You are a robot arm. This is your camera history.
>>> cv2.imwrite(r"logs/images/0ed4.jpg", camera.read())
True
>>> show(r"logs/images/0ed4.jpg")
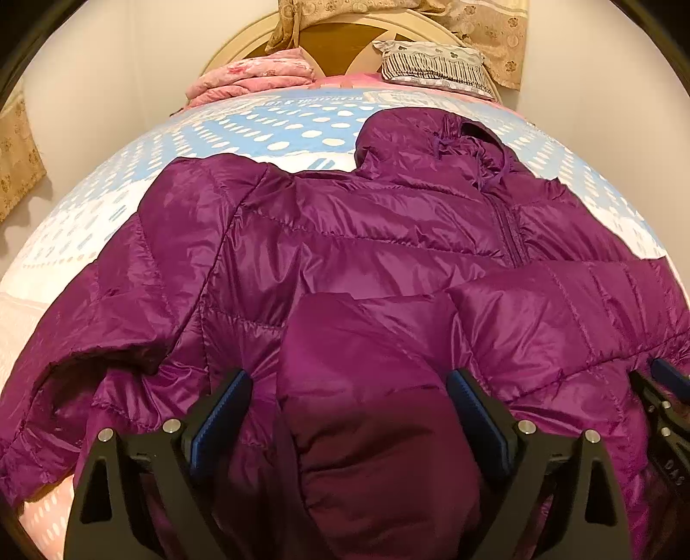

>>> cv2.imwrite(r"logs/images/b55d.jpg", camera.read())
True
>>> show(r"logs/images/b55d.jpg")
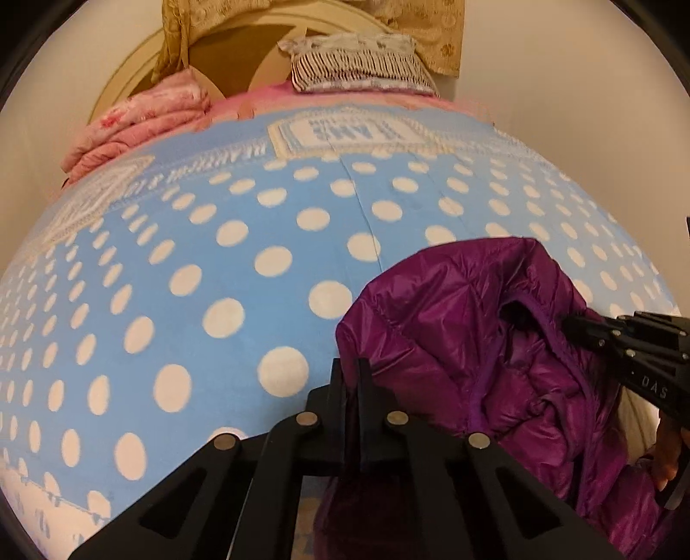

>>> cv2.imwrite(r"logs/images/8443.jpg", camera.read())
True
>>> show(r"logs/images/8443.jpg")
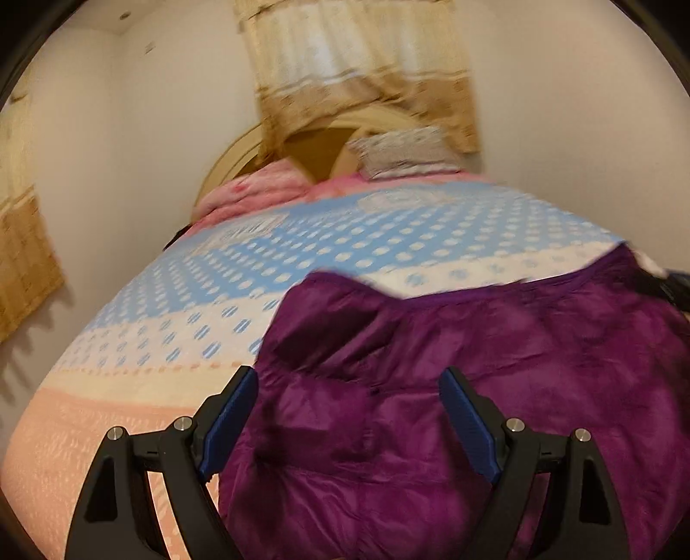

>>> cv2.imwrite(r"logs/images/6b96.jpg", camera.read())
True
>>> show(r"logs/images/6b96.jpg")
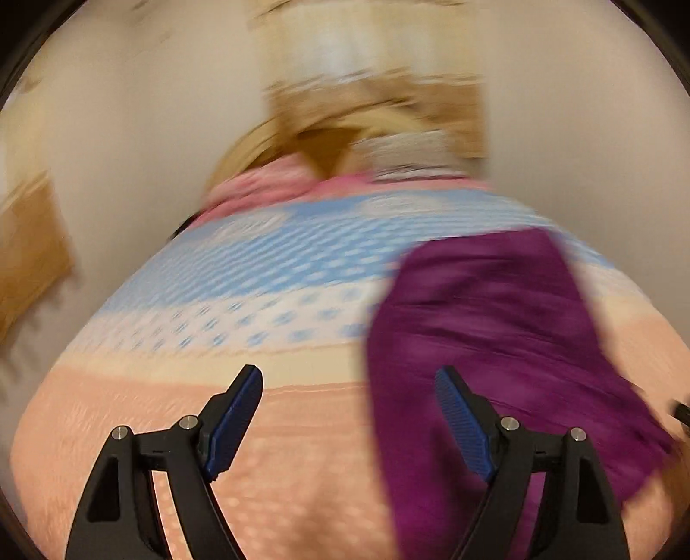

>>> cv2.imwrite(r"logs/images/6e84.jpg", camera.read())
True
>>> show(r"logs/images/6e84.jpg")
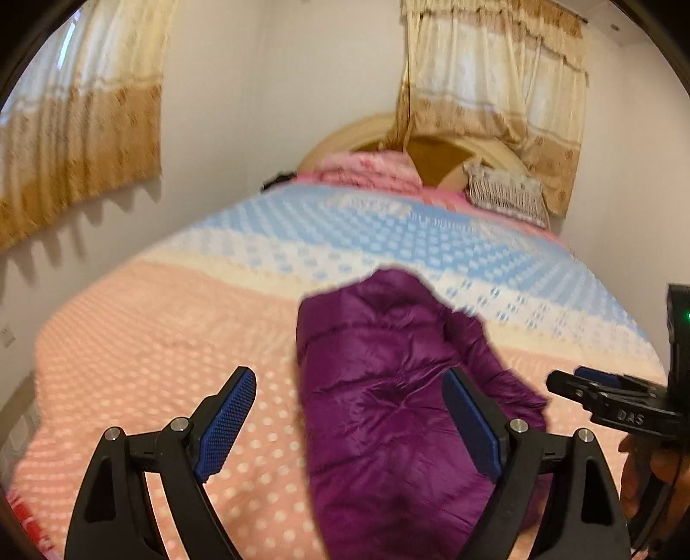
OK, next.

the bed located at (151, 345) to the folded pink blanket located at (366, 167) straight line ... 51 inches
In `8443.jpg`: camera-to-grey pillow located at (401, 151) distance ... 52 inches
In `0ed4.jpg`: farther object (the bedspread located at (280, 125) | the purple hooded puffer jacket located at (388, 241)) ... the bedspread
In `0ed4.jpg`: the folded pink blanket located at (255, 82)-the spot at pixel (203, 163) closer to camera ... the spot at pixel (203, 163)
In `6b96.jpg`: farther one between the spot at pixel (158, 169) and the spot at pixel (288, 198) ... the spot at pixel (158, 169)
